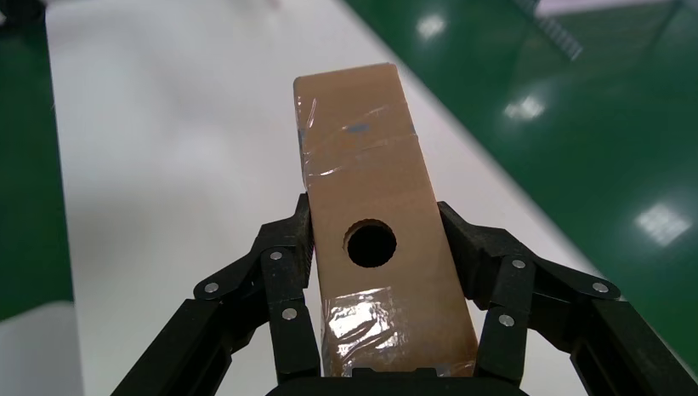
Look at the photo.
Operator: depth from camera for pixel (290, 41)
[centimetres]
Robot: Its depth is about 63 cm.
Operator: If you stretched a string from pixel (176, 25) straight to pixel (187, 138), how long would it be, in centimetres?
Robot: I get 28 cm.
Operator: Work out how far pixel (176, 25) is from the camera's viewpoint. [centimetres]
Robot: It's 66 cm away.
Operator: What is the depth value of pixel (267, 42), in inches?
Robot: Looks like 25 in.
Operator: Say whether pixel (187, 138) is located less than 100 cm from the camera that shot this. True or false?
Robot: true
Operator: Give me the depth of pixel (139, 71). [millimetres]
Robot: 596 mm, roughly.
